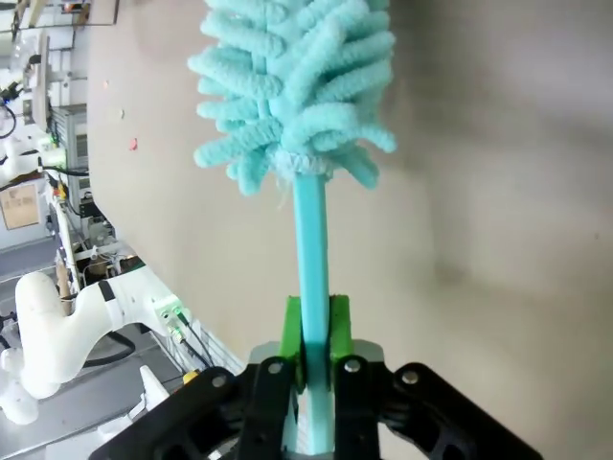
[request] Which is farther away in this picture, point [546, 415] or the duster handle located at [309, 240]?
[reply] Point [546, 415].
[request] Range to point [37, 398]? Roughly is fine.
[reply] 0.63 meters.
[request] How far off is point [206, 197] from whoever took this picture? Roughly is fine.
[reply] 0.35 meters.
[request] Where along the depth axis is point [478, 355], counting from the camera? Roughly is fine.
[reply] 0.19 meters.
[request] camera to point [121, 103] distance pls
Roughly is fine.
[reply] 0.47 meters.
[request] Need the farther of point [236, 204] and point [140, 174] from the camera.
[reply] Point [140, 174].
